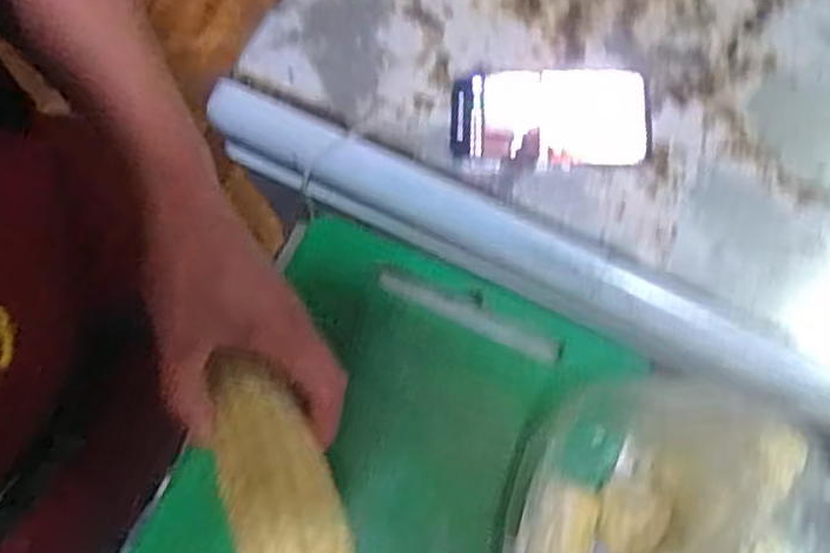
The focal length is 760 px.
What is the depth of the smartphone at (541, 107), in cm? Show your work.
Edges: (450, 117), (650, 117)
Real size parallel to the image plane ≈ 16.7 cm
Size in the image = 650 − 450 = 200 px
Depth = focal length × real size / size in the image = 760 × 16.7 / 200 = 63.5 cm
